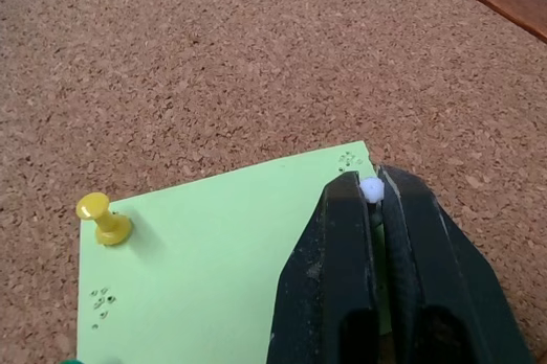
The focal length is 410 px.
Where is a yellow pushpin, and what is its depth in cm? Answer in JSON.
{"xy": [103, 217], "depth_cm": 9.1}
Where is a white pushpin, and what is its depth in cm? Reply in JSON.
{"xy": [371, 190], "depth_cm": 9.2}
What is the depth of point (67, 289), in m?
0.093
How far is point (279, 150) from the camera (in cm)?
11.6
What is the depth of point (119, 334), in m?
0.087
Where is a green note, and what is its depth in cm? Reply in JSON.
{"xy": [211, 287], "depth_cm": 9.3}
